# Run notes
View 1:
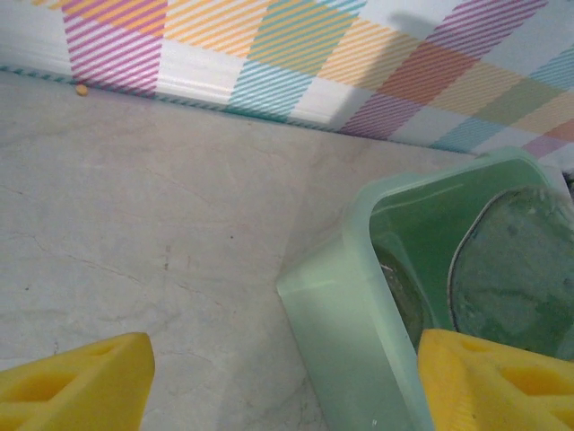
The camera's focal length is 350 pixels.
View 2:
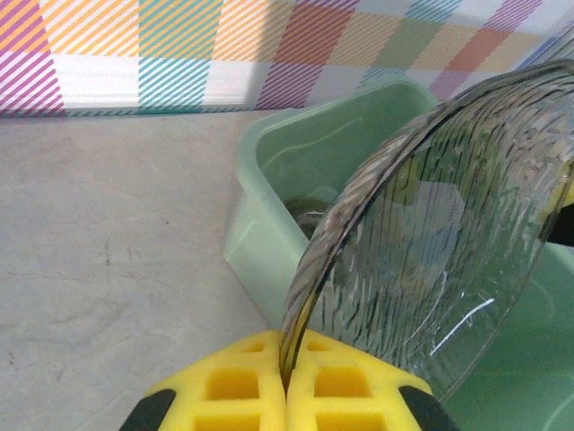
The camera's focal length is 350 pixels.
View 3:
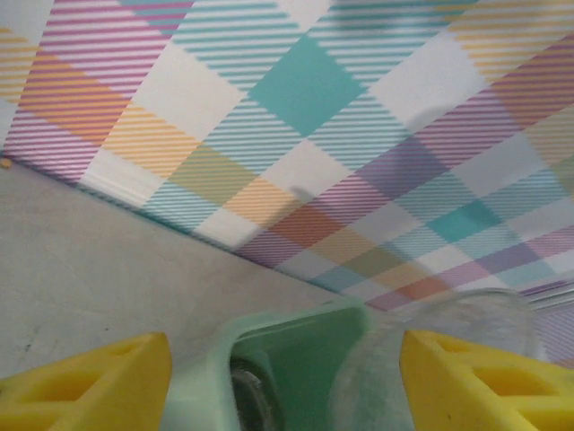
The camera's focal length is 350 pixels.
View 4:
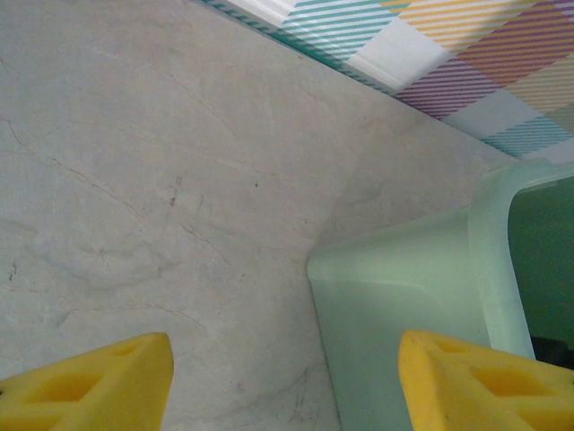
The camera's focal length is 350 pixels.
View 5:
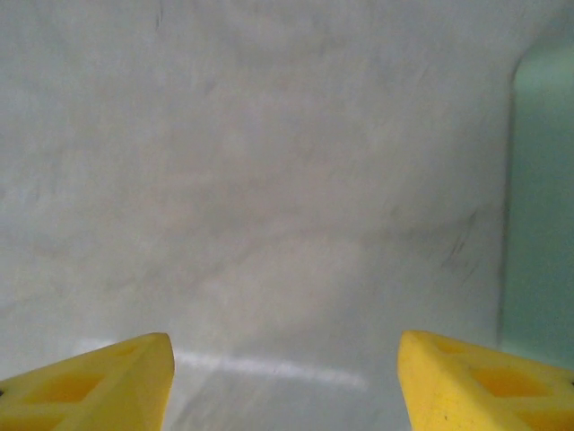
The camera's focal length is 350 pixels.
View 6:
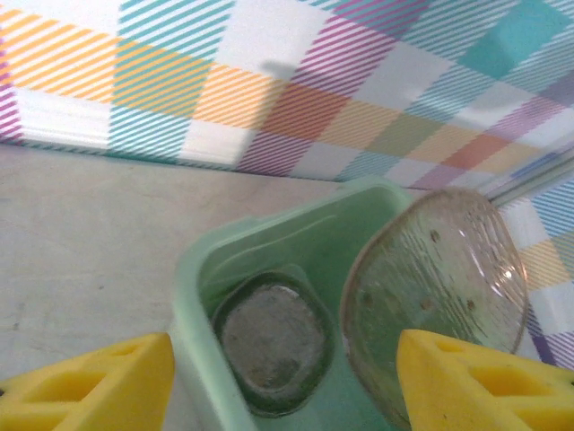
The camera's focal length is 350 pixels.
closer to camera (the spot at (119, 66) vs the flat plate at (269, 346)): the spot at (119, 66)
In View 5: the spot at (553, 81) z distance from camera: 0.194 m
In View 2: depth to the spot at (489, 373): 0.384 m
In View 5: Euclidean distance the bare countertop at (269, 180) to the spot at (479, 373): 0.159 m
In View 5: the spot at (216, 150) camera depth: 0.202 m
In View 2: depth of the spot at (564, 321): 0.354 m
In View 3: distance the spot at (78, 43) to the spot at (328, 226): 0.394 m
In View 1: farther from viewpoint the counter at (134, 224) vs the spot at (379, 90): the spot at (379, 90)
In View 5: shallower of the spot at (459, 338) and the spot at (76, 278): the spot at (76, 278)
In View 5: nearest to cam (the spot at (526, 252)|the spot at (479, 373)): the spot at (479, 373)
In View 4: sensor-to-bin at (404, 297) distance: 0.208 m
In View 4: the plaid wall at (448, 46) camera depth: 0.366 m
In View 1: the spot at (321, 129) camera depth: 0.523 m
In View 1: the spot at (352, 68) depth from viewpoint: 0.414 m
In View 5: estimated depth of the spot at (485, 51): 0.227 m
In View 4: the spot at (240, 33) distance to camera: 0.342 m
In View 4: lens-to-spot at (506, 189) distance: 0.167 m
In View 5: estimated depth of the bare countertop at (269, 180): 0.212 m
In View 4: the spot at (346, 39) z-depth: 0.375 m
